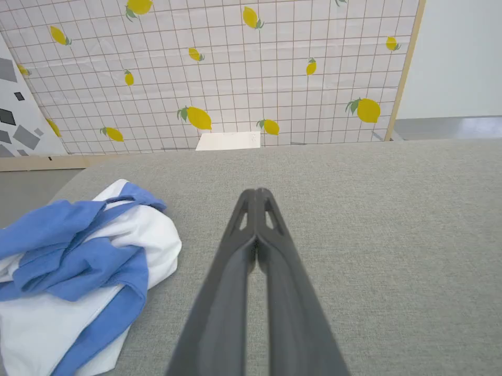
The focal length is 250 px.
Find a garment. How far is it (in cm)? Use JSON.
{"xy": [67, 268], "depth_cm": 18.5}
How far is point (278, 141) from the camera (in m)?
0.940
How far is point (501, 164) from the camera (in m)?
0.330
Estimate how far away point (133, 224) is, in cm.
21.0
